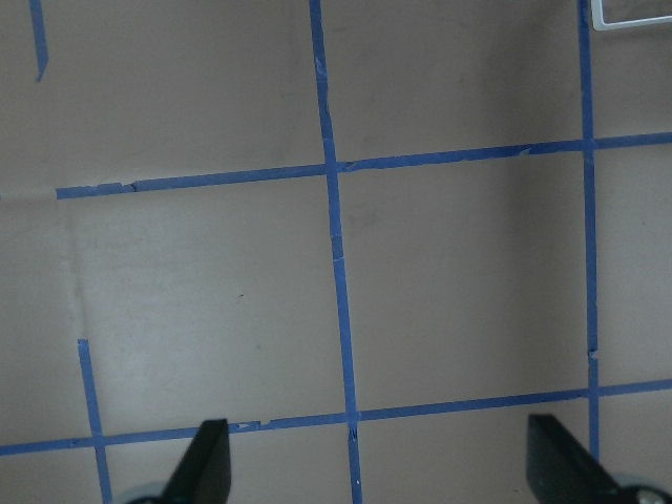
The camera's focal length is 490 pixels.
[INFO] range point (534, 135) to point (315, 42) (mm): 215
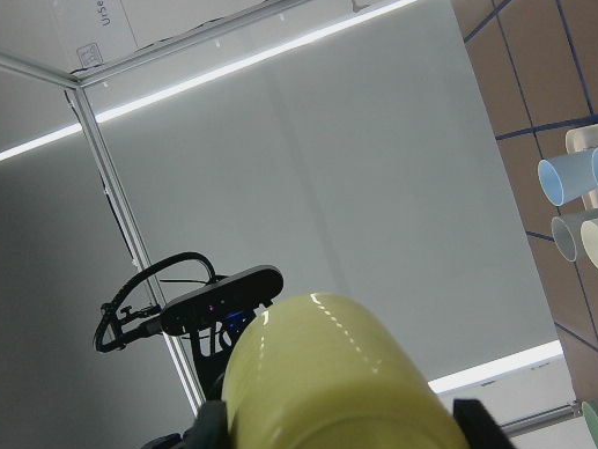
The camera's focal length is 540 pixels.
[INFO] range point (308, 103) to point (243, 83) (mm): 304
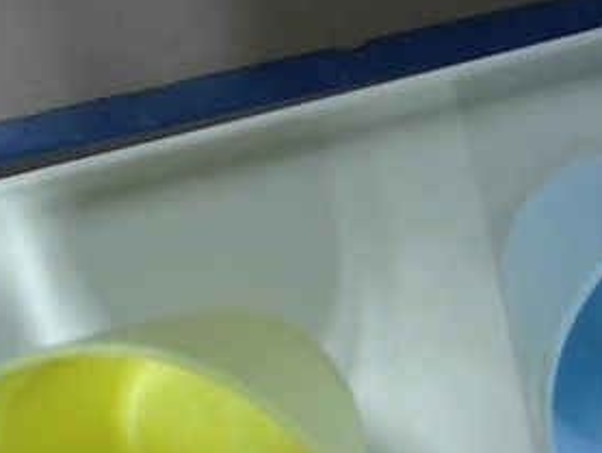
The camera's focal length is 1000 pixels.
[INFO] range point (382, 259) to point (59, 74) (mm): 88
